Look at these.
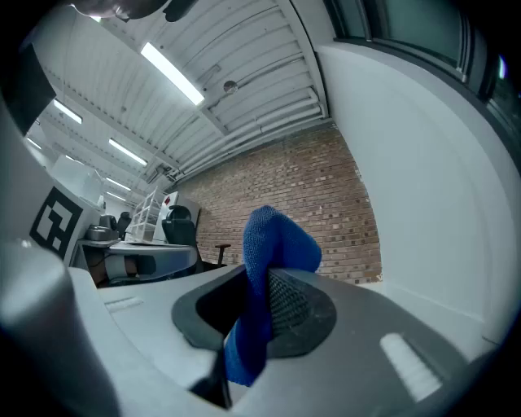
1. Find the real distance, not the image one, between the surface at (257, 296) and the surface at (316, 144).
It's about 1.85 m.
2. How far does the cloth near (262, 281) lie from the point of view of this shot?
The cloth near (262, 281) sits about 0.09 m away.
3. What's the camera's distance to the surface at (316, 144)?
Its depth is about 1.50 m.
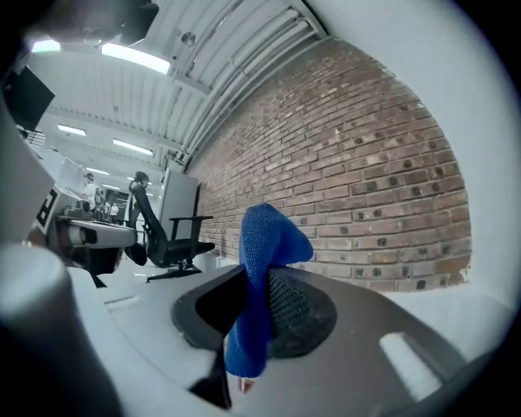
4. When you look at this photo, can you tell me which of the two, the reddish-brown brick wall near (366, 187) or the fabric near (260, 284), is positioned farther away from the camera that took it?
The reddish-brown brick wall is more distant.
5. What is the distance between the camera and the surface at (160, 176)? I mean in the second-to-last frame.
Depth: 3.03 m.
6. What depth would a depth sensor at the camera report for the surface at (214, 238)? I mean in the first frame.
Roughly 1.79 m from the viewpoint.
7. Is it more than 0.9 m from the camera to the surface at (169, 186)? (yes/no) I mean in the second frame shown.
Yes
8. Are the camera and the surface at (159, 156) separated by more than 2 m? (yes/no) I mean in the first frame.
Yes
